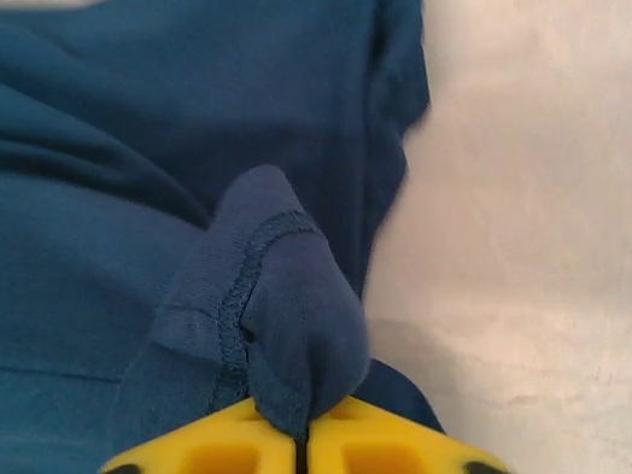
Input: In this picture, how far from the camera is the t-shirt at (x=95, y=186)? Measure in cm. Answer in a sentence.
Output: Measured from the camera, the t-shirt at (x=95, y=186) is 20.1 cm away.
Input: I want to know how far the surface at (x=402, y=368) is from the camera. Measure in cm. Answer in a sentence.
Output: Along the camera's viewing axis, the surface at (x=402, y=368) is 19.5 cm out.
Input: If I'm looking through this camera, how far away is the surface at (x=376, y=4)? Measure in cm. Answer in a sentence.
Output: The depth of the surface at (x=376, y=4) is 21.2 cm.
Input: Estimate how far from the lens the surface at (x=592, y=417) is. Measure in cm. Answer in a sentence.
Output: Seen from the camera, the surface at (x=592, y=417) lies at a depth of 18.2 cm.
